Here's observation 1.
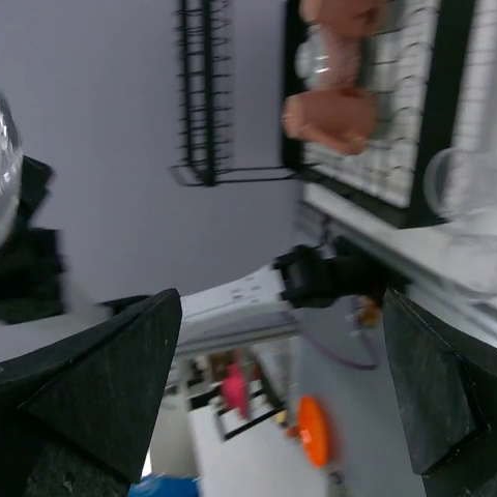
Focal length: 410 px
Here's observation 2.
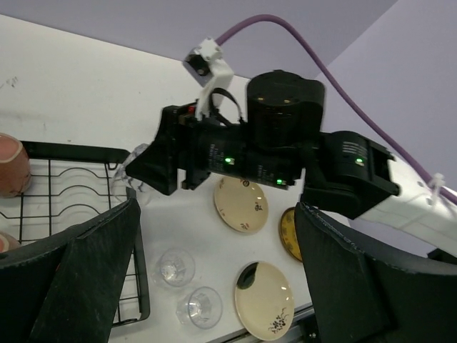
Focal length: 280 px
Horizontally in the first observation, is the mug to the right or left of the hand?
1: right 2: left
1
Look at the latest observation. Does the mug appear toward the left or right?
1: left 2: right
1
